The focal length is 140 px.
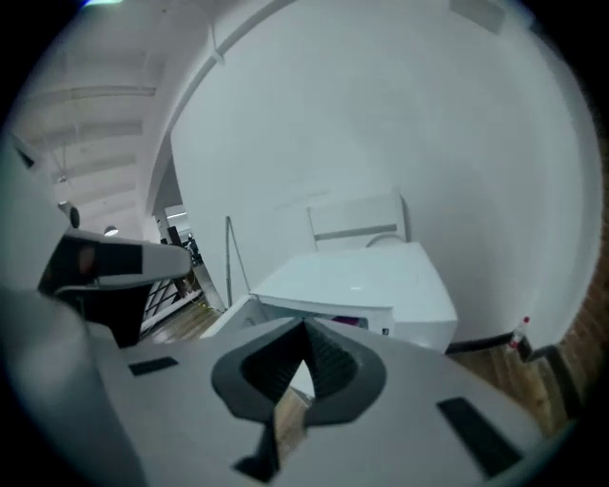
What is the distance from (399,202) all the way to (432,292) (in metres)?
0.31

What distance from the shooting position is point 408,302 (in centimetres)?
19.0

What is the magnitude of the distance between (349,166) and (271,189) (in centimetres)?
35.9

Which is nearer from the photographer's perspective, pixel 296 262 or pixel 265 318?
pixel 265 318

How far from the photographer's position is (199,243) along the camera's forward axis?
117.8 cm

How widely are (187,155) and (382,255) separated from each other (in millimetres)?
1518

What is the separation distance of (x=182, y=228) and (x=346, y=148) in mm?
5340

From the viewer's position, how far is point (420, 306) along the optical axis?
6.82 inches

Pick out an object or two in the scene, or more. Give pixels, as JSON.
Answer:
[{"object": "eggplant", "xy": [347, 321]}]

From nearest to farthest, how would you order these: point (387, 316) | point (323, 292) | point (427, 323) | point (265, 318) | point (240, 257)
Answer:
point (427, 323)
point (387, 316)
point (323, 292)
point (265, 318)
point (240, 257)

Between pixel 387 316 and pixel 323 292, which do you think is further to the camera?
pixel 323 292

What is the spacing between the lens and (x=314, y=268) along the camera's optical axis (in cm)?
41.8

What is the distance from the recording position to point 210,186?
33.24 inches

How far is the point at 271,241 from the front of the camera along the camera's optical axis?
2.401ft

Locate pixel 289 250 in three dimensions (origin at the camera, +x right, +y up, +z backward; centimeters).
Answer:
(-7.6, -3.5, -69.3)

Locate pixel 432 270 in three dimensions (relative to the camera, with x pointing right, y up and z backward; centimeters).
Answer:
(25.9, -5.5, -23.5)

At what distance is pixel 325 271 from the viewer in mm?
381

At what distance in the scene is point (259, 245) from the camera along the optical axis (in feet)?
2.59
